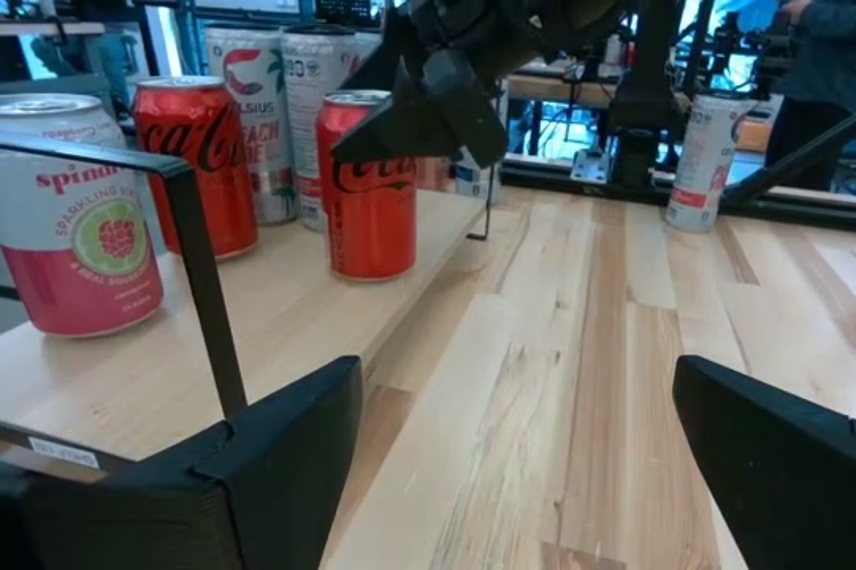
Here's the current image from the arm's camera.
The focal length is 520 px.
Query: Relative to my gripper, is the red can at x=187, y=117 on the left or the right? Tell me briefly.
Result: Relative to my fingers, the red can at x=187, y=117 is on my left.
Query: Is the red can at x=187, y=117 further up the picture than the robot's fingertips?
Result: Yes.
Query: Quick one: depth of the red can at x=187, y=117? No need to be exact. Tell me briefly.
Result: The camera is separated from the red can at x=187, y=117 by 33 cm.
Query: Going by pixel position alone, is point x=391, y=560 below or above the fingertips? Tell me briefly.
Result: In the camera image, point x=391, y=560 is below the fingertips.
